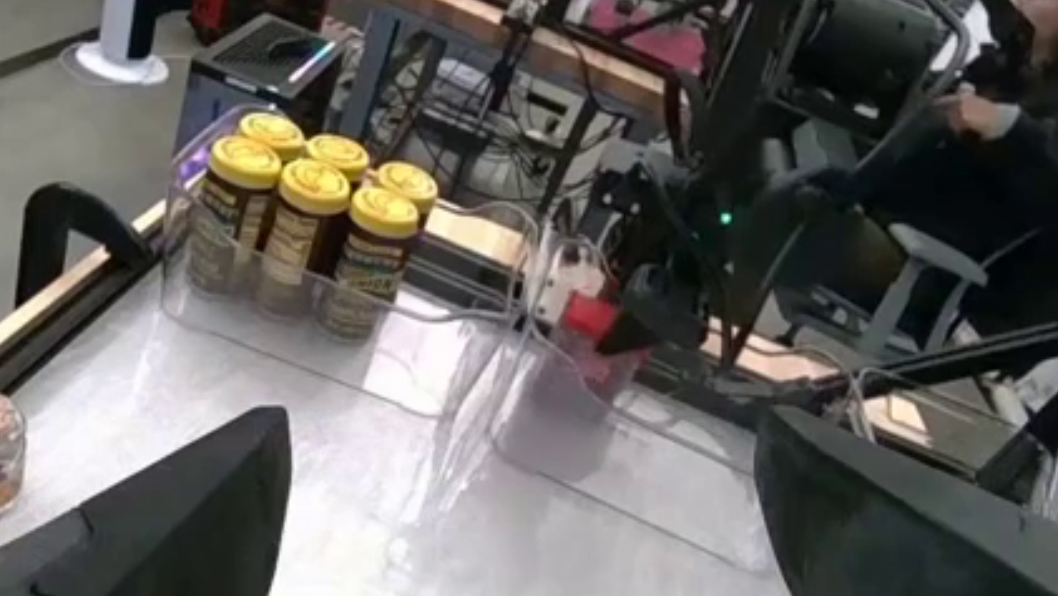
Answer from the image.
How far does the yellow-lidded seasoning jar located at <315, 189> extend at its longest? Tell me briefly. It's 113 mm long.
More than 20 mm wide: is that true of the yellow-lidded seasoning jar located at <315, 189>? Yes.
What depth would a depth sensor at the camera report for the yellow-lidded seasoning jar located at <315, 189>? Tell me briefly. I'd say 559 mm.
